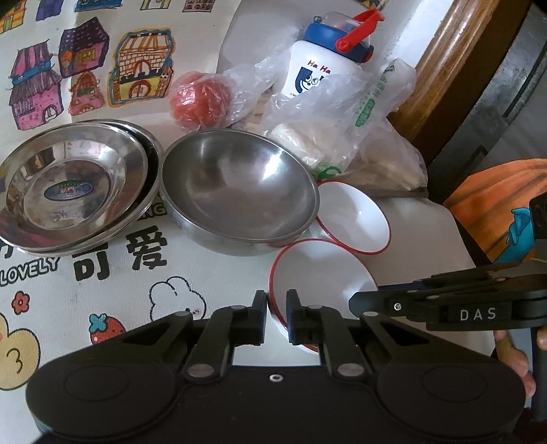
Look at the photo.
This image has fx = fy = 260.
(1) Camera distance of the spot at pixel (269, 254)?
Solution: 21.4 cm
(2) What's the range from the camera to the patterned tablecloth at pixel (103, 273)?
Solution: 15.2 cm
(3) The steel bowl at pixel (236, 191) further away than the spot at pixel (261, 314)? Write 1 for yes and 0 for no.
Solution: 1
(4) Based on this photo, what's the distance between the steel bowl at pixel (236, 191) and the spot at pixel (288, 218)?
Solution: 4.6 cm
(5) What's the distance from my viewpoint to the blue cap at pixel (336, 42)?
Solution: 23.8 cm
(6) How far is it from the patterned tablecloth at pixel (103, 273) over to the blue cap at pixel (336, 42)?
Solution: 33.8 cm
(7) Give the 3D distance separating the spot at pixel (261, 314) and the spot at pixel (368, 43).
Solution: 36.5 cm
